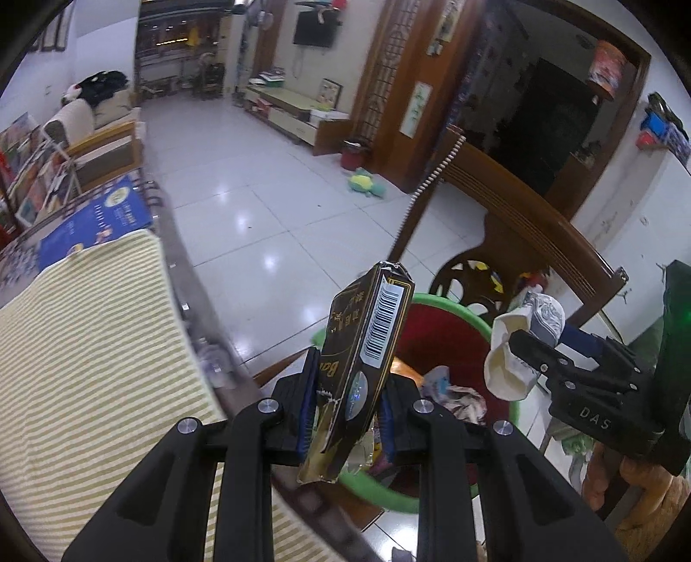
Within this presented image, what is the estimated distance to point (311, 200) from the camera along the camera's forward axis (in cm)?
175.4

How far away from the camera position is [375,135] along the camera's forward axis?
79.07 inches

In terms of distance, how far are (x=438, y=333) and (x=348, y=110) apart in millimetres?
2535

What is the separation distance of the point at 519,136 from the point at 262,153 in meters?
3.083

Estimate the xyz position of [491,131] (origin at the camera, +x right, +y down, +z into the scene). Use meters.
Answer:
(1.696, -1.860, 2.341)

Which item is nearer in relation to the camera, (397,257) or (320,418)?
(320,418)

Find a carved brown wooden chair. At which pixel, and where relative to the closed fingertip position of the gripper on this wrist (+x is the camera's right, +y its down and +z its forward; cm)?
[518,225], offset (29.1, -14.6, 23.8)

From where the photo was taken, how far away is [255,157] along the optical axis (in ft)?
6.602

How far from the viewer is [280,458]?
0.066m

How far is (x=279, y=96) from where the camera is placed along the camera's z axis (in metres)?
2.299

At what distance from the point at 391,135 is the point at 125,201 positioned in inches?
82.93

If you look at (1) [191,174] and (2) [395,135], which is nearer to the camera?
(1) [191,174]

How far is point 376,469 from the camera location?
10.54 inches

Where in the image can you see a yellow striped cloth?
(87, 346)

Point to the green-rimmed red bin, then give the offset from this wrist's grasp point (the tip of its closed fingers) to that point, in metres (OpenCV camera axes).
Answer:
(449, 329), offset (0.136, 0.014, 0.194)

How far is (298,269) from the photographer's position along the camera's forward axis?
1.347m

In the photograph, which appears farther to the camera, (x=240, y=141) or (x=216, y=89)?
(x=216, y=89)

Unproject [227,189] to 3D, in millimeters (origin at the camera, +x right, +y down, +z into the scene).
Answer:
(-834, -721, 1646)

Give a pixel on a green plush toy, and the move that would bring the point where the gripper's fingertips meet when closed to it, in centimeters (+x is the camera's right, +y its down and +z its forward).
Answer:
[365,184], offset (15.2, -84.9, 177.8)

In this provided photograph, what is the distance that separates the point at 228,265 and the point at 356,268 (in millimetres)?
687

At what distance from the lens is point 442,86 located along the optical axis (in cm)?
139.4
